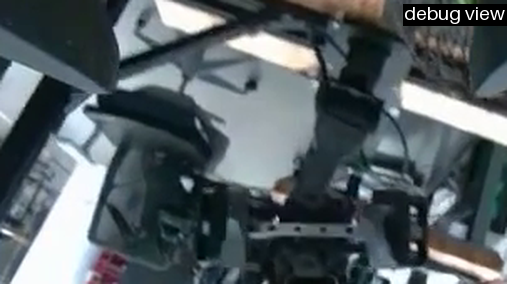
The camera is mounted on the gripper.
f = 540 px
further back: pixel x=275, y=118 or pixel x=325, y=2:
Pixel x=275, y=118.
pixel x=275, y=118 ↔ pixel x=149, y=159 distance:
0.94m.
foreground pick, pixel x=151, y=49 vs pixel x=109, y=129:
Pixel x=151, y=49.
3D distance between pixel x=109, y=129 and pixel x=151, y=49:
2.00m.
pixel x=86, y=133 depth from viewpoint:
2.77m.
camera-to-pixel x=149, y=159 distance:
2.68m.
